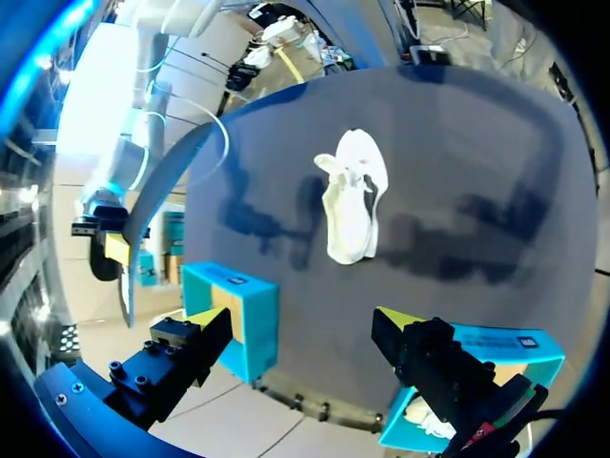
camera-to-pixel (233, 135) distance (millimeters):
698
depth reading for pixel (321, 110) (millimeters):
487
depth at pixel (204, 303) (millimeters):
727
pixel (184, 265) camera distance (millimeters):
640
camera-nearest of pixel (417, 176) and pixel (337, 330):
pixel (417, 176)
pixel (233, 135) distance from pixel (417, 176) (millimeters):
675
